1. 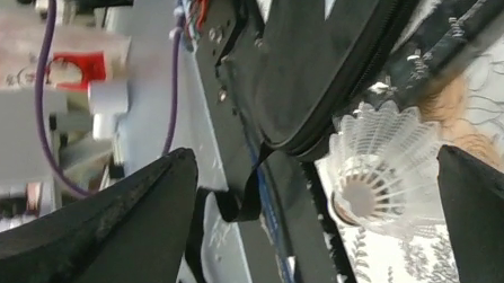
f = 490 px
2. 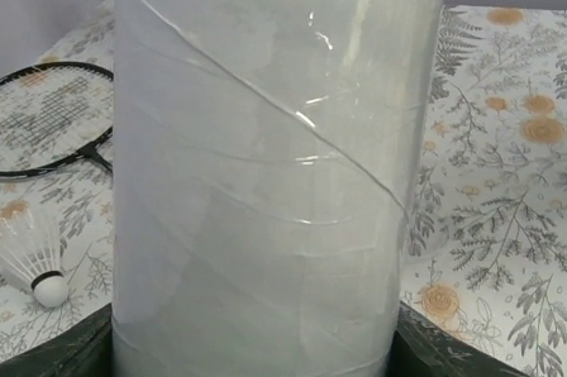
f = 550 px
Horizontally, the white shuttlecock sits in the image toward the left.
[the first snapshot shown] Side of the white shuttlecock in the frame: right.
